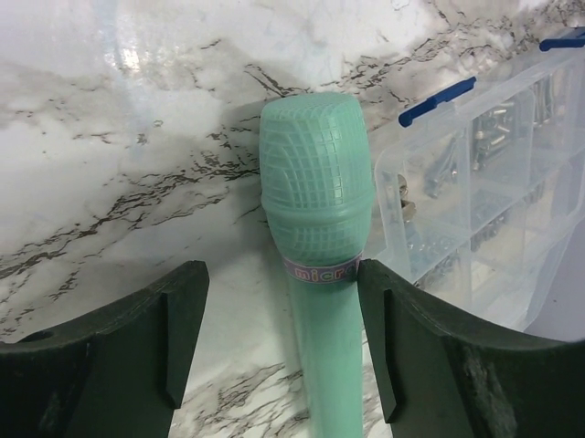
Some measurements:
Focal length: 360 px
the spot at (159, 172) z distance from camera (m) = 0.13
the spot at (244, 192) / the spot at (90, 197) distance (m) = 0.06
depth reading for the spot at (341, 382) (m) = 0.18
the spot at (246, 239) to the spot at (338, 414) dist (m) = 0.11
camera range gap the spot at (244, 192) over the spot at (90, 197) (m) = 0.03
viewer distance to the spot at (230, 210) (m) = 0.15
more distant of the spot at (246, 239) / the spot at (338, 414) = spot at (338, 414)
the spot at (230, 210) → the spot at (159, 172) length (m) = 0.03
